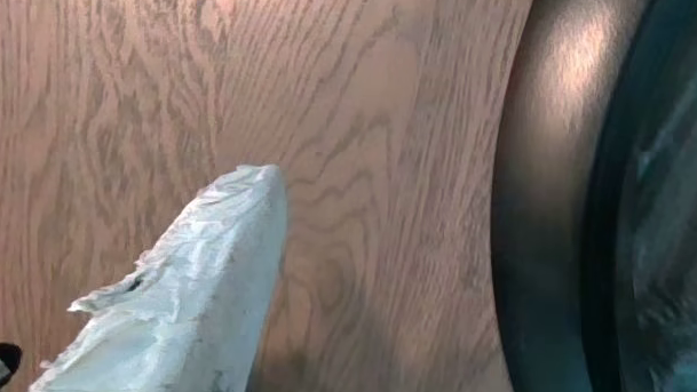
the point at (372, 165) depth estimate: 50.3 centimetres.
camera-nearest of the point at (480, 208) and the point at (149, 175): The point at (480, 208).
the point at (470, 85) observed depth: 45.9 centimetres.
